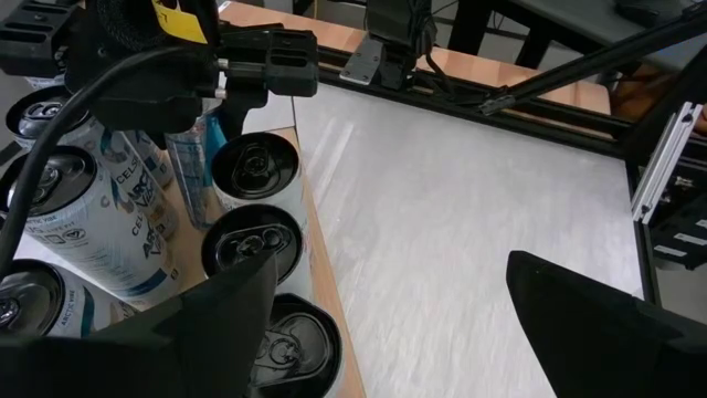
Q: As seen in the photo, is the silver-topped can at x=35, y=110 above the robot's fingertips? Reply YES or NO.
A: YES
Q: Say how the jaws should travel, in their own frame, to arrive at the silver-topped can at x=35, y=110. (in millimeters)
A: left: 233 mm, up: 32 mm, forward: 154 mm
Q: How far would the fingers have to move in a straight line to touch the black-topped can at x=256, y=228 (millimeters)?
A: 109 mm
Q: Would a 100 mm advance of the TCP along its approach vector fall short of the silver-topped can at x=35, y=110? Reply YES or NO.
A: YES
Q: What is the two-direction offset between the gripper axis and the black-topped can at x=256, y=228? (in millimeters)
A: left: 66 mm, down: 25 mm
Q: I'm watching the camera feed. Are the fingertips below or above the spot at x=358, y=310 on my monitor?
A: above
